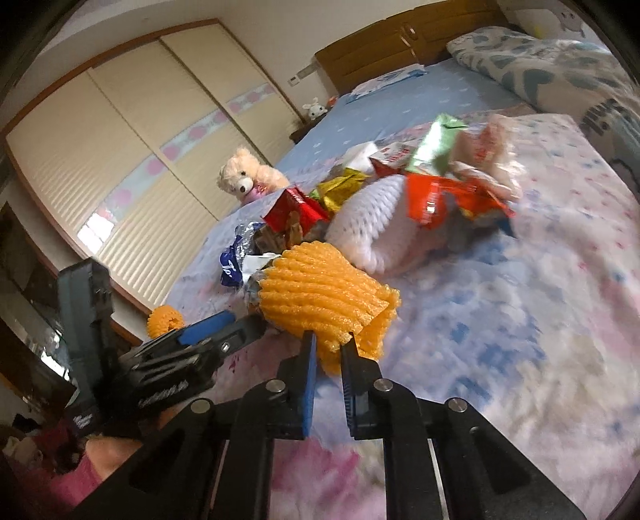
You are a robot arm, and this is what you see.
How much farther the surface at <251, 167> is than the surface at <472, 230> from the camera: 43 cm.
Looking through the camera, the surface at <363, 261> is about 18 cm away.
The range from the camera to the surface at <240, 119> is 173 cm.
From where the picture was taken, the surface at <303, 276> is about 13 cm away.
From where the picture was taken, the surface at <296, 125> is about 229 cm away.
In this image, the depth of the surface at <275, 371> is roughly 19 cm.
